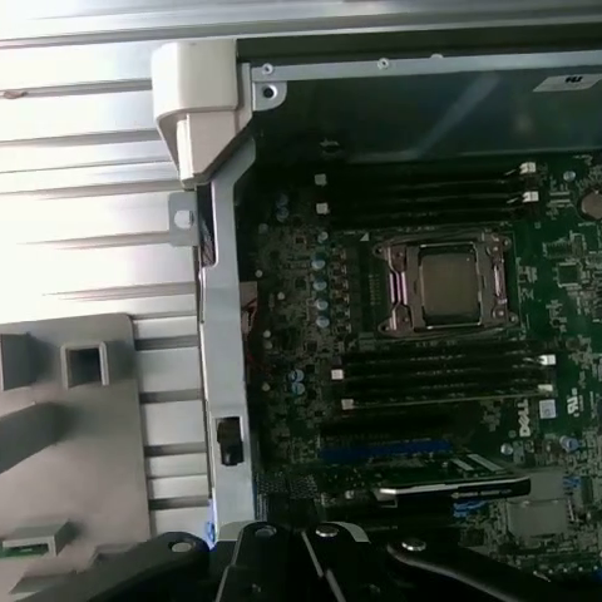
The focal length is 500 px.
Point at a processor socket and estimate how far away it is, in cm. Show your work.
Pixel: (445, 275)
Edges: (389, 287), (505, 279)
Apparent size = sqrt((505 - 389)^2 + (287 - 279)^2) = 116 px
Real size ≈ 8.5 cm
Depth = focal length * real size / apparent size = 500 * 8.5 / 116 = 36.6 cm
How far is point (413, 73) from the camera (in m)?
0.214
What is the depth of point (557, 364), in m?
0.359
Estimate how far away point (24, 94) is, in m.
0.377
